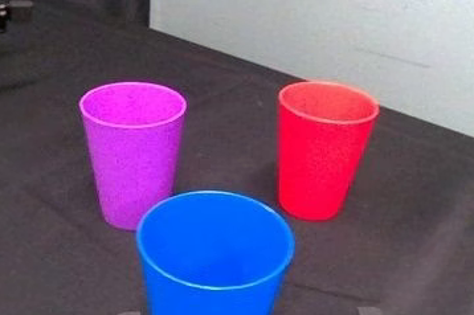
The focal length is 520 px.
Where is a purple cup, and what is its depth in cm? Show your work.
Position in the image: (134, 152)
Opposite edges: (91, 163), (179, 144)
Size in the image = sqrt((179 - 91)**2 + (163 - 144)**2) = 90 px
Real size ~ 5.4 cm
Distance from the camera = focal length * real size / size in the image = 520 * 5.4 / 90 = 31.2 cm
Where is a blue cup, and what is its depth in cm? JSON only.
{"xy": [215, 293], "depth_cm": 18.8}
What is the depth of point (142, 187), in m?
0.32
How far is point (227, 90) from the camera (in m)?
0.55
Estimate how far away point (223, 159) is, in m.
0.43
